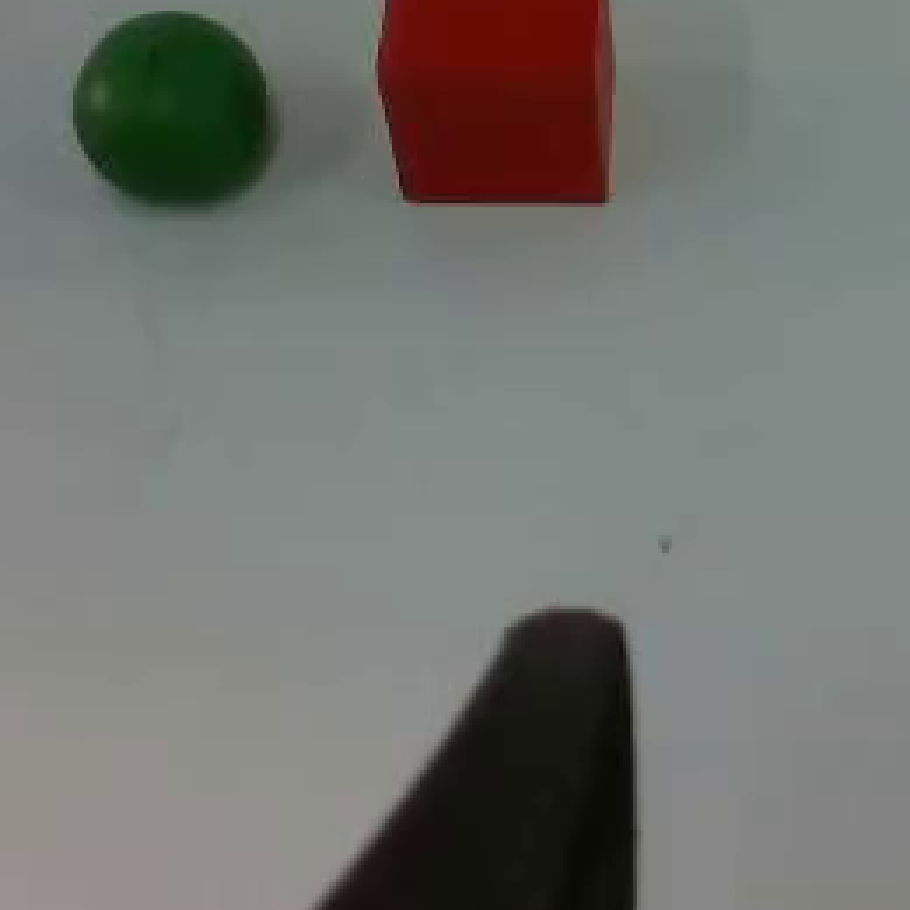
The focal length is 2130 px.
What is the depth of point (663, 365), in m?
0.471
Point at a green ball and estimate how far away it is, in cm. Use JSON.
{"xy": [173, 96], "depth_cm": 48.1}
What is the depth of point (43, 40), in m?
0.538
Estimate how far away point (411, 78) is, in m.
0.464
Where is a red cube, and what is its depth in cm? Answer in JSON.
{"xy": [498, 8], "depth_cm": 47.0}
